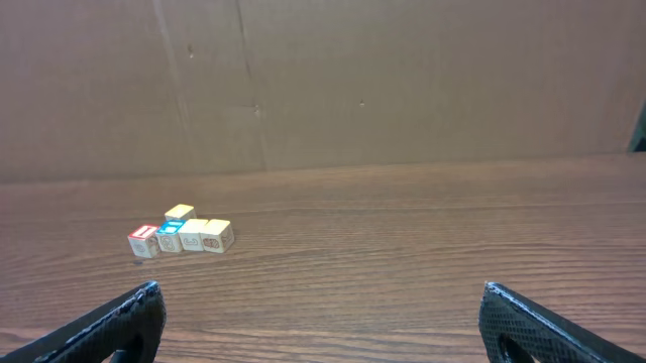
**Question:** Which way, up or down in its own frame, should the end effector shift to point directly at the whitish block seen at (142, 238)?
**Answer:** It's down in the gripper's frame.

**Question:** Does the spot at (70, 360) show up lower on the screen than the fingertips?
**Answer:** Yes.

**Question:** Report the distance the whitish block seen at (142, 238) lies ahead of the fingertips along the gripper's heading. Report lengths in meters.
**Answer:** About 0.272 meters, forward only.

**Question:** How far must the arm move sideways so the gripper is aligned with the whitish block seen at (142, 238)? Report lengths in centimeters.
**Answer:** It's 22.7 centimeters left.

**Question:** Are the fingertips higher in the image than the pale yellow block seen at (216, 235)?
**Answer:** No.

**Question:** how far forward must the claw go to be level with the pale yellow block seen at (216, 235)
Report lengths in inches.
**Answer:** The pale yellow block seen at (216, 235): 10.7 inches.

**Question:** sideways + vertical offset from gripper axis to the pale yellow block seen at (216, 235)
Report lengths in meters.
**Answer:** It's 0.132 meters left and 0.162 meters down.

